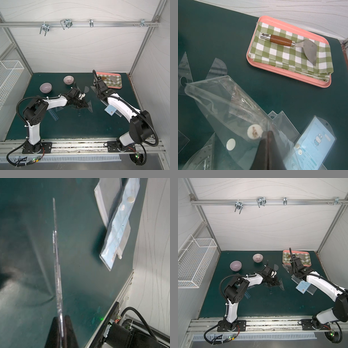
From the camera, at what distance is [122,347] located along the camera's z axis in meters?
0.38

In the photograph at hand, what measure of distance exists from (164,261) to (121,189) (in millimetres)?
405

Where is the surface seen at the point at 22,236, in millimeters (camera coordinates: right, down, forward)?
(-52, -20, 95)

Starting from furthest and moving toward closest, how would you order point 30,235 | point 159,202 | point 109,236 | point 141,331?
point 159,202
point 141,331
point 109,236
point 30,235

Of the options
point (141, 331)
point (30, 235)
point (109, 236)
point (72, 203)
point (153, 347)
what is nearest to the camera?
point (30, 235)

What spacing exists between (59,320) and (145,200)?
53.7 centimetres

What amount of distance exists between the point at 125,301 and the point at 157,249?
25.2 cm

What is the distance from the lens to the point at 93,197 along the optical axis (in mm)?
177

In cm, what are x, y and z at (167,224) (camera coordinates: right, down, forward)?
(27.9, -13.0, 50.2)

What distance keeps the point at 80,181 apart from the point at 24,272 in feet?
0.37

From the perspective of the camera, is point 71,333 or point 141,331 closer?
point 71,333

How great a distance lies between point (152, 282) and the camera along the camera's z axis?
62.6cm

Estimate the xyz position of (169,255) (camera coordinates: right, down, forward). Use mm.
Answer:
(305, -29, 546)

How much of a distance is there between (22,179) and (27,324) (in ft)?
0.42

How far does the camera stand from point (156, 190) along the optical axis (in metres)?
0.47

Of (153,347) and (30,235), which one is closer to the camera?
(30,235)

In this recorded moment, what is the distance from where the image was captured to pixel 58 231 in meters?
0.13

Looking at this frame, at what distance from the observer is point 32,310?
12.9cm

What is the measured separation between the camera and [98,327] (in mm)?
367

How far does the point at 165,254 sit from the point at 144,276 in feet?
0.41

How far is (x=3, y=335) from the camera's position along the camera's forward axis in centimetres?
10.5

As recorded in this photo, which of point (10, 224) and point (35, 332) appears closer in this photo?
point (10, 224)

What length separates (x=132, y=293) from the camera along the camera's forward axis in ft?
2.30
